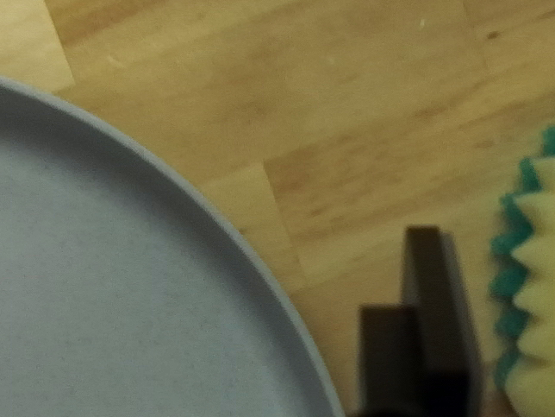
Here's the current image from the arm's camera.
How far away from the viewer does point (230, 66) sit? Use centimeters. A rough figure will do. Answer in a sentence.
Point (230, 66) sits 25 cm from the camera.
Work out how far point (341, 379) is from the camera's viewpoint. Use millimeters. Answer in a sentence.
Point (341, 379) has a depth from the camera of 245 mm.
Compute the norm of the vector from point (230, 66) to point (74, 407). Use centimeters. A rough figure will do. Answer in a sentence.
The estimated distance from point (74, 407) to point (230, 66) is 10 cm.
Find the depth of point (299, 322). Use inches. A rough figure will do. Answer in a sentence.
Seen from the camera, point (299, 322) lies at a depth of 9 in.
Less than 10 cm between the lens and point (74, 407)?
No
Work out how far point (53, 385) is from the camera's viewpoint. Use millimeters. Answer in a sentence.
The estimated depth of point (53, 385) from the camera is 246 mm.
